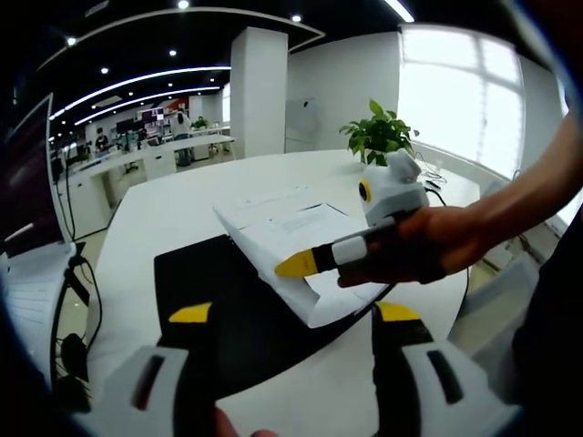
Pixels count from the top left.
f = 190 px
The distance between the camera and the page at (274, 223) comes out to 18.0 in.
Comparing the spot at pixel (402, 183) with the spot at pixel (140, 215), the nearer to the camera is the spot at pixel (402, 183).
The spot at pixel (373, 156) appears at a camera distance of 32.6 in.
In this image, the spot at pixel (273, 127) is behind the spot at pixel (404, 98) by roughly 39.9 in.
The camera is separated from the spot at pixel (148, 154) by 67.8 in.
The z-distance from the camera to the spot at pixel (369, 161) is 33.5 in.
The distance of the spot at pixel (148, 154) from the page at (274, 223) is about 89.1 in.
